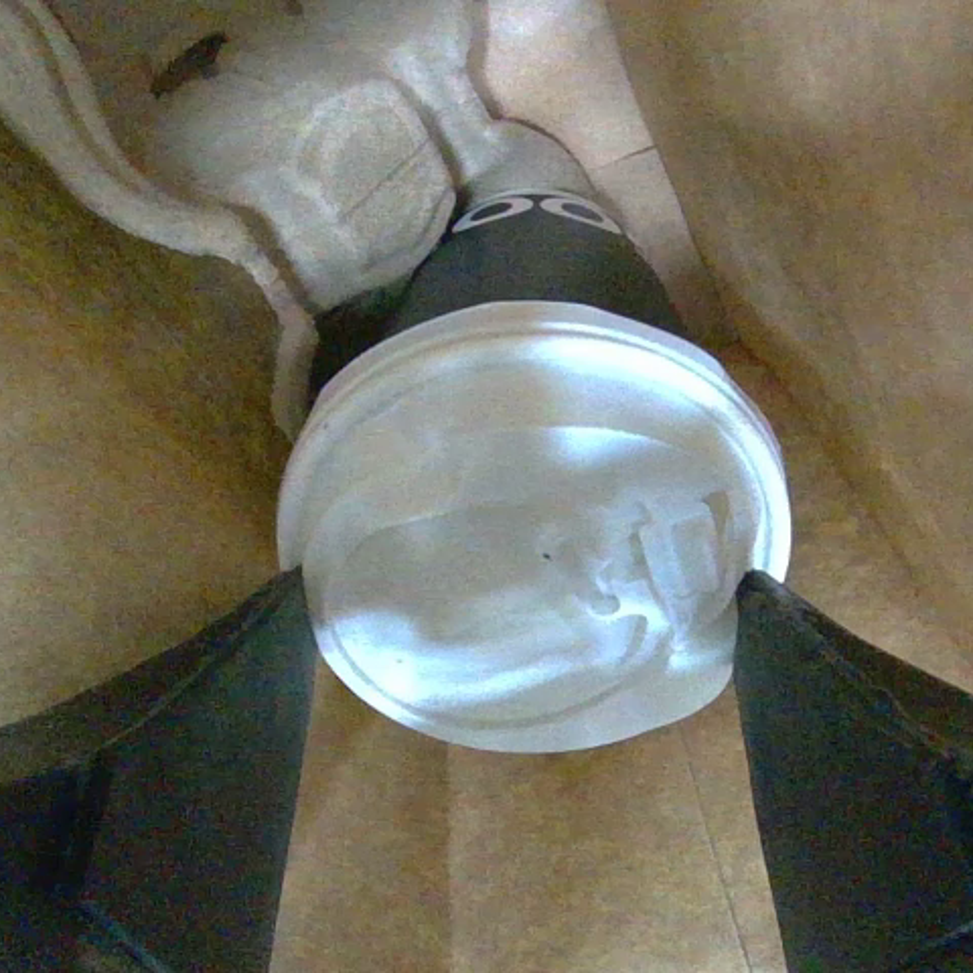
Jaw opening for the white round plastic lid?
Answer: It measures about 8.4 cm.
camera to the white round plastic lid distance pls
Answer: 14.0 cm.
